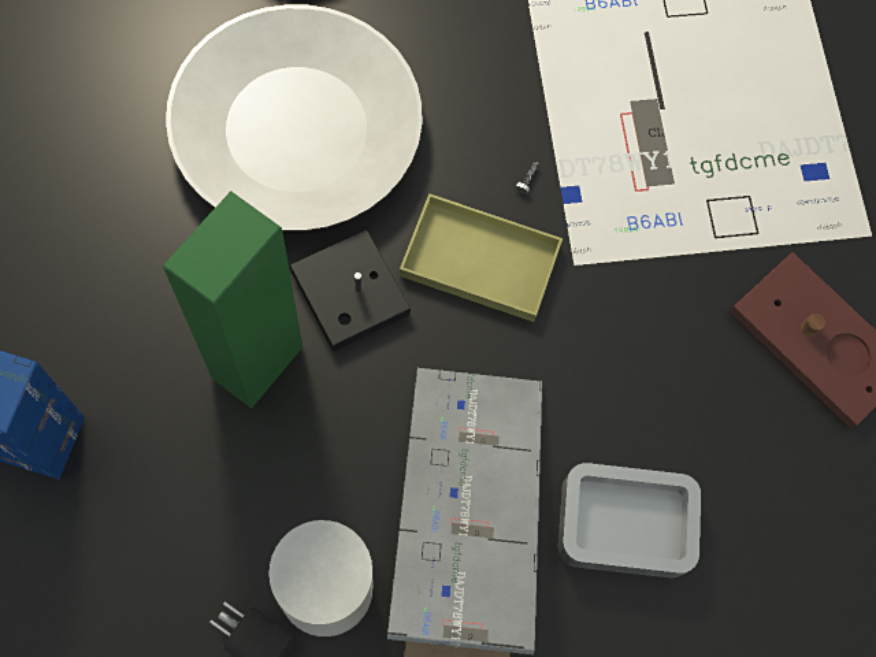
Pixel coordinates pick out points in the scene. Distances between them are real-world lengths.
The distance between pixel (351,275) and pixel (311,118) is 5 inches.
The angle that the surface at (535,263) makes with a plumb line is 90 deg.
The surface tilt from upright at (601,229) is 90 deg.
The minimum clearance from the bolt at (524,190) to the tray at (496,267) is 1 inch.
